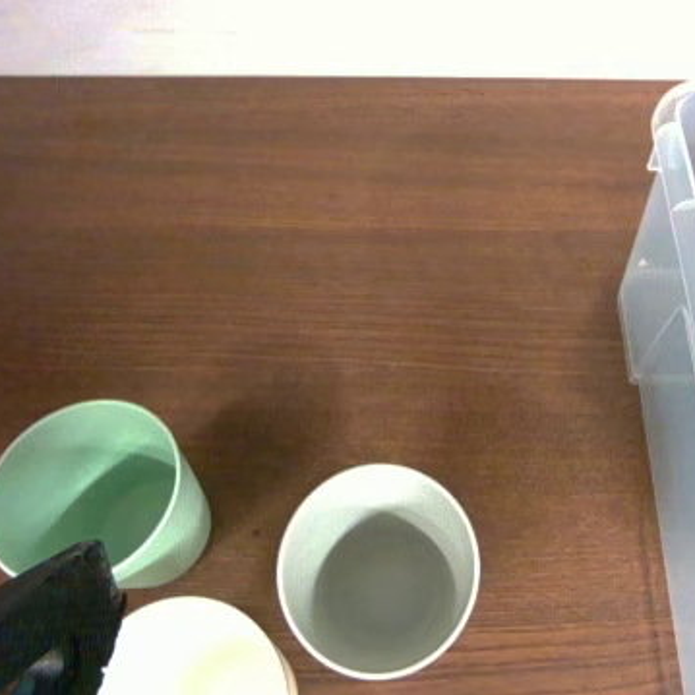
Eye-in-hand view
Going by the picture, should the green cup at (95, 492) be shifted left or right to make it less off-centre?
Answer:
right
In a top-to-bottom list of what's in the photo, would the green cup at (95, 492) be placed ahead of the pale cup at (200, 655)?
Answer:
yes
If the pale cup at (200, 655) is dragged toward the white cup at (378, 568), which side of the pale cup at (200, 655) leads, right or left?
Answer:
right
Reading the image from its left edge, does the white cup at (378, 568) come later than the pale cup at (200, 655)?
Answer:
yes
